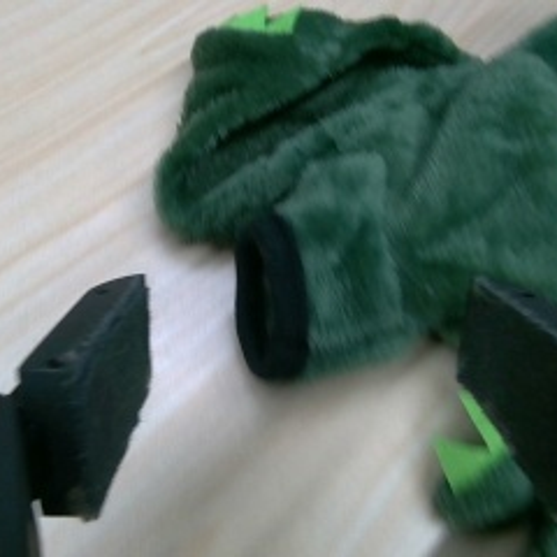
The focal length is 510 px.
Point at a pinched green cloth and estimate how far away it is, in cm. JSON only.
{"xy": [365, 163], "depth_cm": 16.1}
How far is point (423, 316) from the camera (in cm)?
15.9
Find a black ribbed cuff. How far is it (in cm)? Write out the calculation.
Position in the image: (270, 286)
Endpoints: (271, 214), (271, 377)
Span in the image = 377 - 214 = 163 px
Real span ≈ 5.1 cm
Distance = focal length × real span / span in the image = 510 × 5.1 / 163 = 16.0 cm
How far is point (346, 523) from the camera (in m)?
0.150
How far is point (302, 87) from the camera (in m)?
0.179
